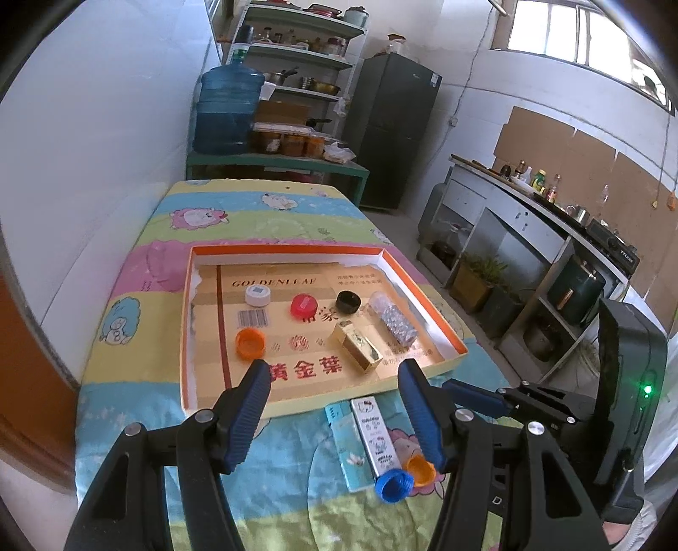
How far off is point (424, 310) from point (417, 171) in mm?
2333

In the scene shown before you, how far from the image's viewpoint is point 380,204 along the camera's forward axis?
7.571 ft

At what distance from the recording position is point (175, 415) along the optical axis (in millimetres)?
172

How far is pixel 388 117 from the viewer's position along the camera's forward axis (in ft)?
5.649

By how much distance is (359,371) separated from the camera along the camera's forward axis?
261 millimetres

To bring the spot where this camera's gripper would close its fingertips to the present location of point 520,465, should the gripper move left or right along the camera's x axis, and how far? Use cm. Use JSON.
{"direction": "right", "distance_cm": 5.7}

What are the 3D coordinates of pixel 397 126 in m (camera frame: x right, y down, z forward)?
(0.518, -1.420, 1.796)

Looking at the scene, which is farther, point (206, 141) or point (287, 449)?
point (206, 141)

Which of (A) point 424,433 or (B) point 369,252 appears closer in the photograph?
(A) point 424,433

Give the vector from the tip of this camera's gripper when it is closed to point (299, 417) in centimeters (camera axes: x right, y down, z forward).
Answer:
(-3.1, 6.9, 7.4)

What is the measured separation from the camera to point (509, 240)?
1.345 metres

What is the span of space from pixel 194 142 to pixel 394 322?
1.042 meters

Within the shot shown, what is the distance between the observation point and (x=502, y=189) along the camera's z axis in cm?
104.3

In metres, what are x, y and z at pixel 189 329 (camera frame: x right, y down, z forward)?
(-0.146, 0.033, 0.229)

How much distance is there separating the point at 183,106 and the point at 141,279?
25.71 inches

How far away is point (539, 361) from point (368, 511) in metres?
1.301

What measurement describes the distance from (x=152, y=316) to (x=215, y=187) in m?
0.464

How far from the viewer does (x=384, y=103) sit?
5.314 ft

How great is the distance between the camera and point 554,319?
96.5 centimetres

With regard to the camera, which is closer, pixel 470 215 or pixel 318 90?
pixel 470 215

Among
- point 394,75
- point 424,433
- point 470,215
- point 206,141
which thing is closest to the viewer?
point 424,433

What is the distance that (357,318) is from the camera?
318 mm

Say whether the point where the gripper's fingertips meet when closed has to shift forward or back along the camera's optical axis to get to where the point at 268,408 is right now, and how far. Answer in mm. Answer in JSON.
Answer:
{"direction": "forward", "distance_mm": 52}

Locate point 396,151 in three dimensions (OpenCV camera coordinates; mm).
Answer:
(526, -1256, 1964)

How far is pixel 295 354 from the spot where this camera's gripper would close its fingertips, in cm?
13.3

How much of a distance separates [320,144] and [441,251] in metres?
1.020

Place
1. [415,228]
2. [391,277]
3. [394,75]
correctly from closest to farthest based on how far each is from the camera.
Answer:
[391,277] < [394,75] < [415,228]
